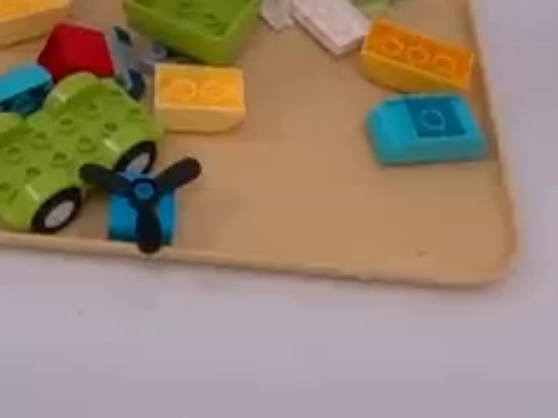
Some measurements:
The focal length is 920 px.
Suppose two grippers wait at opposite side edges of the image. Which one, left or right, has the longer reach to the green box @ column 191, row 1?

right

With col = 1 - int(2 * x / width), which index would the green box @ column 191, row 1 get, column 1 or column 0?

column 1

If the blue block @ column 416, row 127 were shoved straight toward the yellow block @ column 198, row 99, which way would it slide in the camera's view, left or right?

left

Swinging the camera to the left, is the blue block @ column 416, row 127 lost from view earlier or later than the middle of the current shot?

earlier

